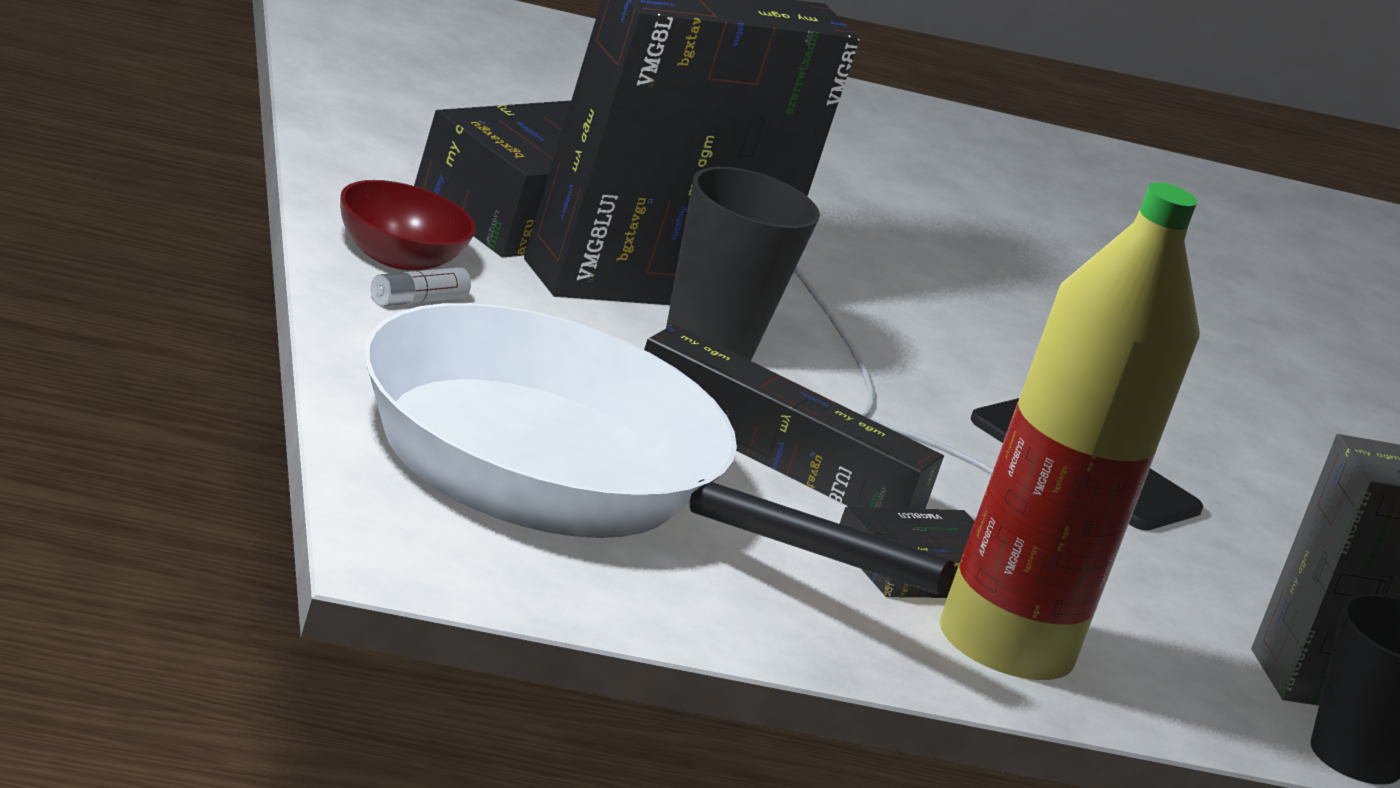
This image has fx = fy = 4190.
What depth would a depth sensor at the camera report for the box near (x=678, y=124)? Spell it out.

two hundred eighty-two centimetres

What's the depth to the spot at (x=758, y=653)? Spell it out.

two hundred forty-eight centimetres

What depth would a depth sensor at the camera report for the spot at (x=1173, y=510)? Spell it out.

two hundred eighty-one centimetres

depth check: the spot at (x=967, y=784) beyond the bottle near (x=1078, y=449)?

yes

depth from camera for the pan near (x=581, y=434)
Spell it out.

two hundred sixty-six centimetres

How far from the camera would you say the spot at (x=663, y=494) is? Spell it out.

two hundred fifty-three centimetres

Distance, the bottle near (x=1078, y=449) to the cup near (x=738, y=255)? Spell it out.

thirty-eight centimetres

